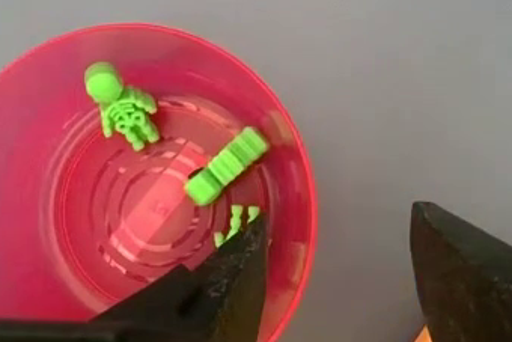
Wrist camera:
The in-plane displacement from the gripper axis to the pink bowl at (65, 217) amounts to 0.094 metres left and 0.035 metres down.
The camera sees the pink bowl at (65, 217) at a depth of 0.186 metres.
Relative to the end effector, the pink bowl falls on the left.
